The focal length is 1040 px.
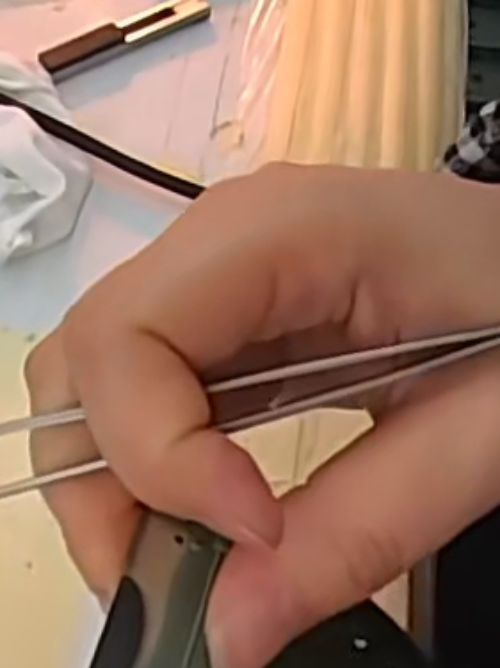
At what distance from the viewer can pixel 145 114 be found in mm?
358

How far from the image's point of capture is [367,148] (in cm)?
35.3

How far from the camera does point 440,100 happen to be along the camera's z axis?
38.5 cm

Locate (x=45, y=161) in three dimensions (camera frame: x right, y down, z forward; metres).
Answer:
(-0.064, -0.053, 0.318)

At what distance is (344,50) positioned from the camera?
384 millimetres

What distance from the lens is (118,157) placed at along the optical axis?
1.125 feet

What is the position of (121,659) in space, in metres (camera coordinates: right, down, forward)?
(-0.020, 0.050, 0.170)

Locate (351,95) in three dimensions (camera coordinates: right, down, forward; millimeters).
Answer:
(37, -86, 373)

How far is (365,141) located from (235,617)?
220mm

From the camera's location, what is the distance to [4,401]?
1.009 ft

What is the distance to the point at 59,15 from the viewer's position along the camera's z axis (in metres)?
0.385

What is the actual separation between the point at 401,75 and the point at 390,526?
0.246m

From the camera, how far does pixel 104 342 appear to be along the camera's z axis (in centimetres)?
16.0

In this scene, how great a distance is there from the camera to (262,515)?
16.2cm

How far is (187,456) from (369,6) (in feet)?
0.927

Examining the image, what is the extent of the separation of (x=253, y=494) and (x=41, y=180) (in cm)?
18.7
